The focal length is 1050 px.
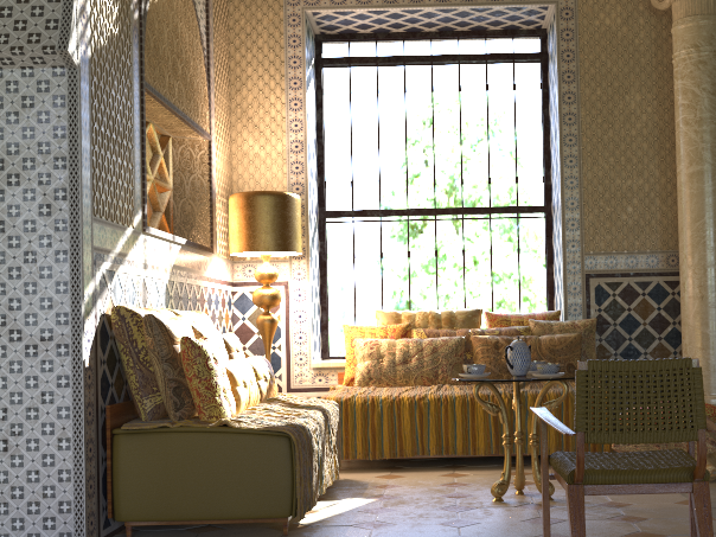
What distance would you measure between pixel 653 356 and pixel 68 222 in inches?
274

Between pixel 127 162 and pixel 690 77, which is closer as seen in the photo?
pixel 127 162

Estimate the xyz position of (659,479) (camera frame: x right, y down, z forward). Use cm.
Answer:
(154, 108, 522)

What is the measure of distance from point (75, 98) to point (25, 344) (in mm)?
1588

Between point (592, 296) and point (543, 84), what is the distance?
9.18 feet

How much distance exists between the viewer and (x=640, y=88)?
11.6m

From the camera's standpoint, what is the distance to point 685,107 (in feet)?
35.1

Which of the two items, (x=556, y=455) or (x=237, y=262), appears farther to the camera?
(x=237, y=262)

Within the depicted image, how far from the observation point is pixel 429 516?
765cm

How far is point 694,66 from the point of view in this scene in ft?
34.9

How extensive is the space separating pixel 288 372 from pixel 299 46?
3.64 m

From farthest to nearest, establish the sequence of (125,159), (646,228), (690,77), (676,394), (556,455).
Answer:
(646,228)
(690,77)
(125,159)
(556,455)
(676,394)

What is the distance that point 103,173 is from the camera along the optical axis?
24.4 feet

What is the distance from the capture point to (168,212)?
10213 millimetres

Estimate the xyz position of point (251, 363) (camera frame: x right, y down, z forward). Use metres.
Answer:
(-0.88, 0.80, 8.86)

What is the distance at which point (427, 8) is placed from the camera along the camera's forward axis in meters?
11.9

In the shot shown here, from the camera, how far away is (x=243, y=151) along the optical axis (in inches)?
468

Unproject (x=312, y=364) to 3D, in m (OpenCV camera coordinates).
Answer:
(-0.50, 1.06, 11.63)

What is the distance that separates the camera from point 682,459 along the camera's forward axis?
5.44 metres

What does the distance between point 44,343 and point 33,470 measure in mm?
802

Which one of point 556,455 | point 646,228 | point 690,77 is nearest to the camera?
point 556,455

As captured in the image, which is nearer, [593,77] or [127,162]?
[127,162]

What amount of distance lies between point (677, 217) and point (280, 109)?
180 inches
